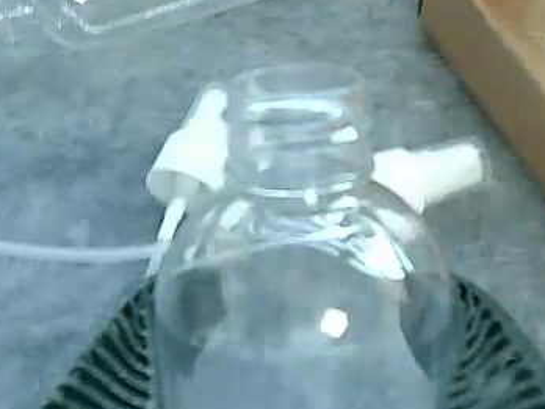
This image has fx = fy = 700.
Q: i need the depth for point x=173, y=336
A: 0.107 metres.
Q: i need the depth for point x=503, y=155
A: 0.232 metres.
Q: i need the depth for point x=118, y=127
A: 0.252 metres.
Q: i need the depth for point x=530, y=223
A: 0.218 metres.
Q: i need the depth for point x=55, y=268
A: 0.224 metres.
Q: i need the depth for point x=351, y=25
A: 0.271 metres.
Q: Judging from the image, how far is point x=503, y=155 from point x=118, y=127?
A: 0.134 metres.
Q: From this vantage point, how far off is point x=46, y=47?
A: 0.275 metres.
